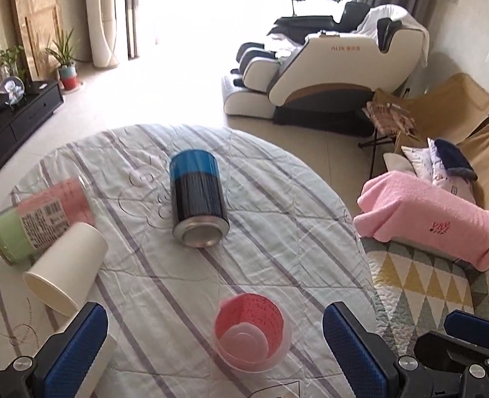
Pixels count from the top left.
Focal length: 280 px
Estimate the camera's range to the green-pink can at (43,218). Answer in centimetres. 24.9
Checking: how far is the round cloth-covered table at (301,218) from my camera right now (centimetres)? 38.1
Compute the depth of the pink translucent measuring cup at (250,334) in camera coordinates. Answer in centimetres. 26.3
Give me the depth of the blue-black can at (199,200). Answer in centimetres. 30.0
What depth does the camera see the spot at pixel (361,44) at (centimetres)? 136.4
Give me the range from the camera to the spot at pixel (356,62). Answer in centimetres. 144.9
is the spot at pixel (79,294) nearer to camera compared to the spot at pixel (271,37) Yes.
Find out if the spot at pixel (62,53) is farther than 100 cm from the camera Yes.
